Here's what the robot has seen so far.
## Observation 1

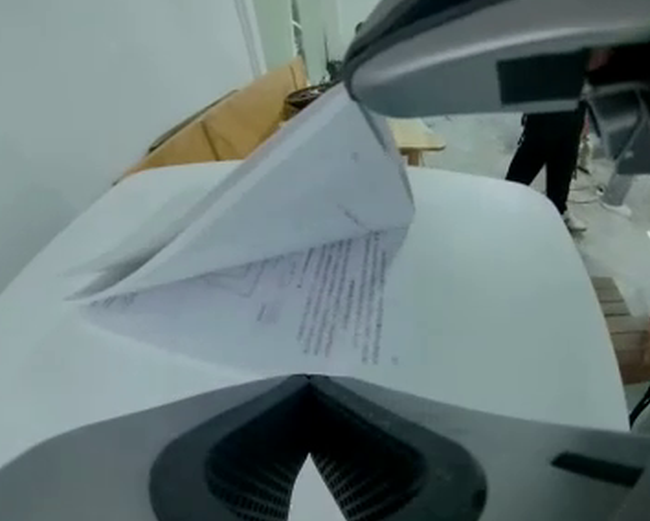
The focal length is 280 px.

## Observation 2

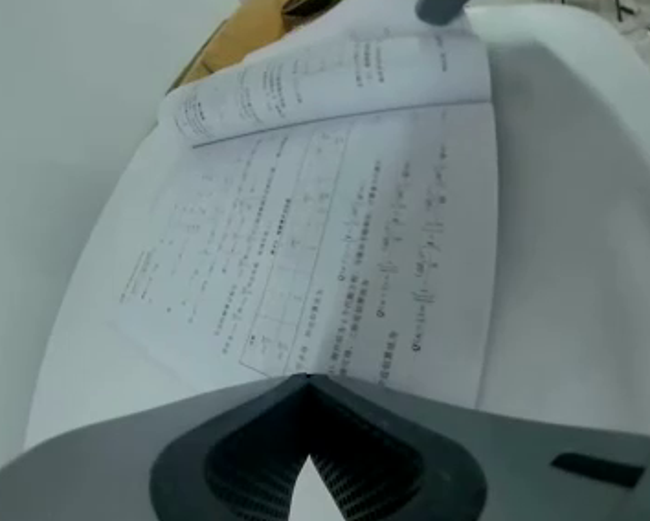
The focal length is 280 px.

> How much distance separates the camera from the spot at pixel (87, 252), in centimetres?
31 centimeters
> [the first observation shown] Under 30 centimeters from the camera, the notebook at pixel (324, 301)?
Yes
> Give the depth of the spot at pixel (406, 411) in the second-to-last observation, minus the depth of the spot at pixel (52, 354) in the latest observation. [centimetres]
-17 centimeters
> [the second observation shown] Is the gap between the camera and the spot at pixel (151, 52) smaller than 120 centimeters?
Yes
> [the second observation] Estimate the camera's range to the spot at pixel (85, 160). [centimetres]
42 centimeters
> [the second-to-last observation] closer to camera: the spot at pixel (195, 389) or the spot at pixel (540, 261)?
The spot at pixel (195, 389)
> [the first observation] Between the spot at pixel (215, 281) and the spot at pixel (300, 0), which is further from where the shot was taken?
The spot at pixel (300, 0)
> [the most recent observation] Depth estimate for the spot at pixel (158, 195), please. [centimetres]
27 centimeters
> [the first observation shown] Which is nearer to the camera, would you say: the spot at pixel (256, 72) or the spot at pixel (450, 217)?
The spot at pixel (450, 217)
